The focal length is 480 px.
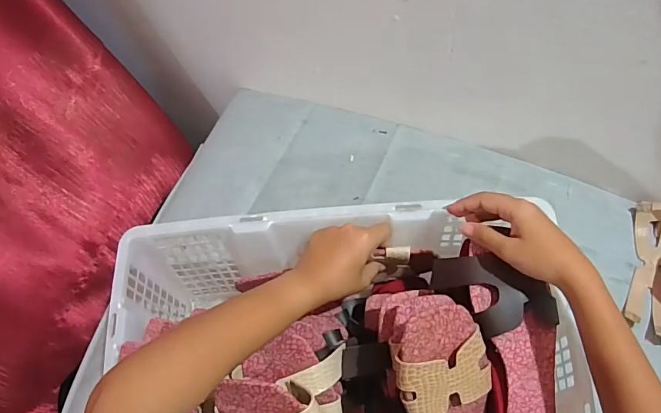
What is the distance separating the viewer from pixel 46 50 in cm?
57.1

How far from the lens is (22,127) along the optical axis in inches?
22.79

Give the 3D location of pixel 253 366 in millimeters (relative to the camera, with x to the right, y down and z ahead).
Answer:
(-73, 148, 422)

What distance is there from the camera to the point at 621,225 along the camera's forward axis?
23.58 inches

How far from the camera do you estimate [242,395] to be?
34.8cm

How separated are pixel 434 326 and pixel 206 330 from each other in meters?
0.179

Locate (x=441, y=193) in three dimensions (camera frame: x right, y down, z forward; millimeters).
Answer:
(159, -20, 670)

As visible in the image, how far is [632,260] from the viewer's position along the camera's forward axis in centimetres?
57.7

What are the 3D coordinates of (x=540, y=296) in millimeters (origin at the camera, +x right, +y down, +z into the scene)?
(196, 81, 405)

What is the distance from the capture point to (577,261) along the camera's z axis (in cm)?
35.2

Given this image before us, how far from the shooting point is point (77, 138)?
65.4 centimetres

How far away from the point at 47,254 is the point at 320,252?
1.493ft

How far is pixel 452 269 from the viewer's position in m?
0.425

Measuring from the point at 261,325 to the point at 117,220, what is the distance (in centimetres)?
46.7

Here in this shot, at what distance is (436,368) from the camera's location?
35.7 cm
